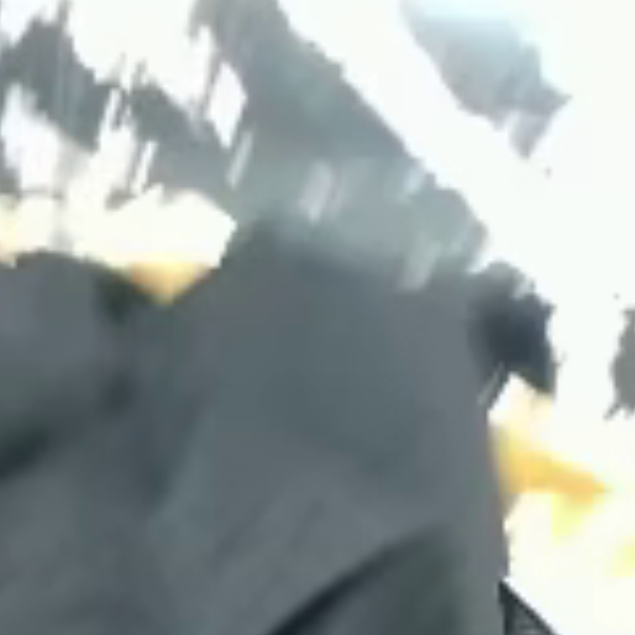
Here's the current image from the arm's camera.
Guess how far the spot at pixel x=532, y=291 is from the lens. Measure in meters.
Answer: 0.340
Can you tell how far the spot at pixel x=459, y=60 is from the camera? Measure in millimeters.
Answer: 342
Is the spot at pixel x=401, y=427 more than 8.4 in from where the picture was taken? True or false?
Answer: true
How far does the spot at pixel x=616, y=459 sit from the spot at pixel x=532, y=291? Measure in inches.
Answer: 2.0
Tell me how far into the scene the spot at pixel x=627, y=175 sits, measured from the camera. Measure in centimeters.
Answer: 33.7
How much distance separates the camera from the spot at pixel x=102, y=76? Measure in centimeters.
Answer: 35.9
